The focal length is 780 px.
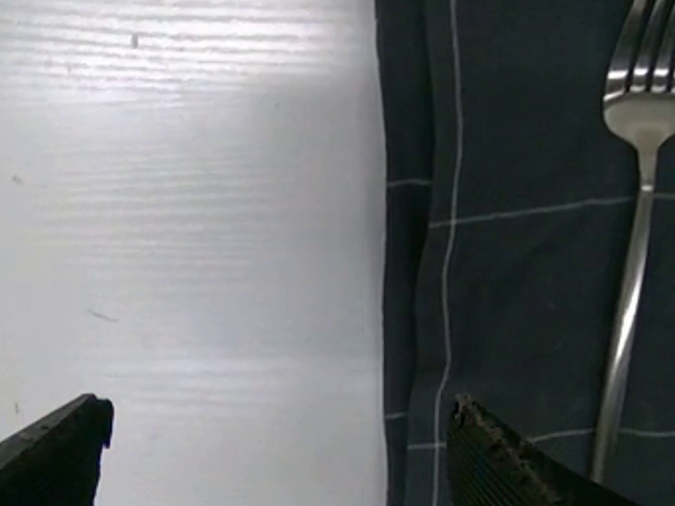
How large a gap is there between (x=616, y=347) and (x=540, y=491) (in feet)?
0.630

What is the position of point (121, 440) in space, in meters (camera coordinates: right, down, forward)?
(-0.086, 0.075, 0.300)

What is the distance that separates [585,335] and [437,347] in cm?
5.2

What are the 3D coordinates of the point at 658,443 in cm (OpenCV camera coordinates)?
(11.9, 7.1, 28.7)

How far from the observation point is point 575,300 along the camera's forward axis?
27.1 centimetres

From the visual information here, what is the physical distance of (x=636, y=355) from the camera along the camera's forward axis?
0.911 ft

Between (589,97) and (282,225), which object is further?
(282,225)

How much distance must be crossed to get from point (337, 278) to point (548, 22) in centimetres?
10.7

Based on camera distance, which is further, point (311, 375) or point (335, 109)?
point (311, 375)

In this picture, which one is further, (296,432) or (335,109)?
(296,432)

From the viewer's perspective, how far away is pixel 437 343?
0.277 meters

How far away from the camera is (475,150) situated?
25.6 cm

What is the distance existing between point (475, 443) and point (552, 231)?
15.1 centimetres

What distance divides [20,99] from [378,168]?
12.4 centimetres

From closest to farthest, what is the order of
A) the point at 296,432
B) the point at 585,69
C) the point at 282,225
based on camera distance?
1. the point at 585,69
2. the point at 282,225
3. the point at 296,432

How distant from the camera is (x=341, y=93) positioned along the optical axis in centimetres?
26.0

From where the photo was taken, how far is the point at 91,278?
281mm

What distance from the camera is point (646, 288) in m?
0.270

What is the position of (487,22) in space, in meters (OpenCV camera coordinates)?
(0.046, -0.070, 0.247)

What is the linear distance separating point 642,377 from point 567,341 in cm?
3.2

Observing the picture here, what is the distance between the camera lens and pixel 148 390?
294mm

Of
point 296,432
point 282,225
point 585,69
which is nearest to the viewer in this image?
point 585,69

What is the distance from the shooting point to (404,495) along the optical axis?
0.293m
